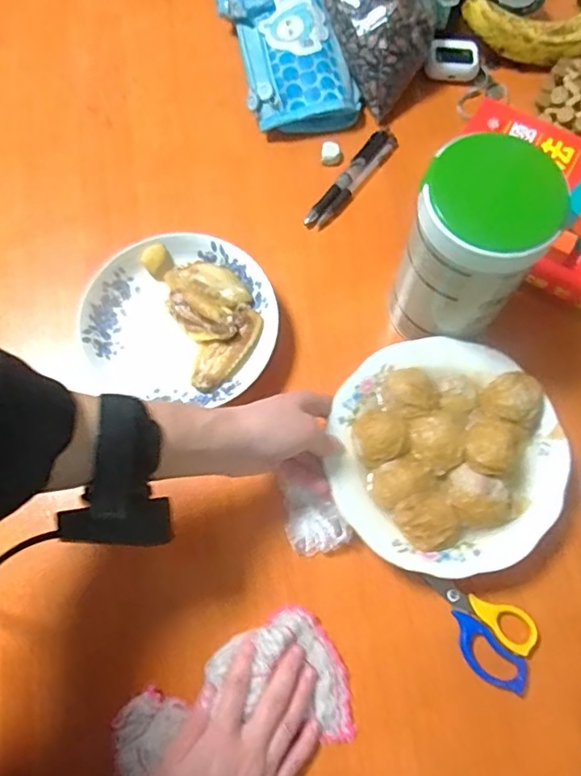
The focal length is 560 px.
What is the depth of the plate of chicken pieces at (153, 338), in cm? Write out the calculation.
Opposite edges: (77, 323), (280, 322)
True span: about 18.5 cm
Apparent span = sqrt((280 - 77)^2 + (323 - 322)^2) = 203 px
Distance = focal length * true span / apparent span = 560 * 18.5 / 203 = 51.0 cm
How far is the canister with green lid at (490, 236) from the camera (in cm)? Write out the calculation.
Opposite edges: (477, 132), (477, 337)
True span: about 16.6 cm
Apparent span = 337 - 132 = 205 px
Distance = focal length * true span / apparent span = 560 * 16.6 / 205 = 45.3 cm
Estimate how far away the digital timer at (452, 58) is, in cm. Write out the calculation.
Opposite edges: (424, 66), (480, 65)
True span: about 6.1 cm
Apparent span = sqrt((480 - 424)^2 + (66 - 65)^2) = 56 px
Distance = focal length * true span / apparent span = 560 * 6.1 / 56 = 61.0 cm
